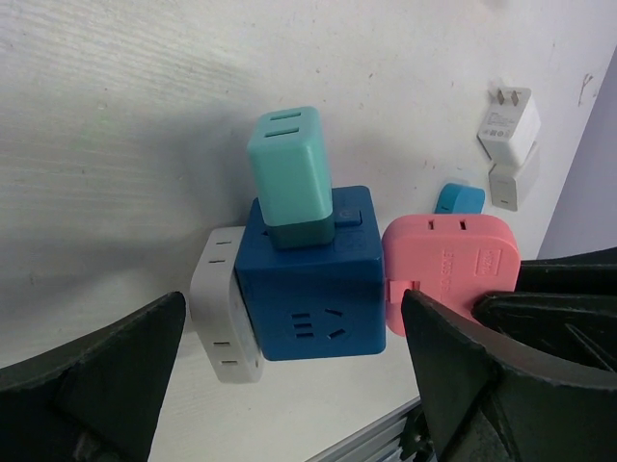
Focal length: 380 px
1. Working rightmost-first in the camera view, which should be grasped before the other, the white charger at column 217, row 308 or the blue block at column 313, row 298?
The blue block.
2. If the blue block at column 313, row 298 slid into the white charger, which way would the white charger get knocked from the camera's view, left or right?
Left.
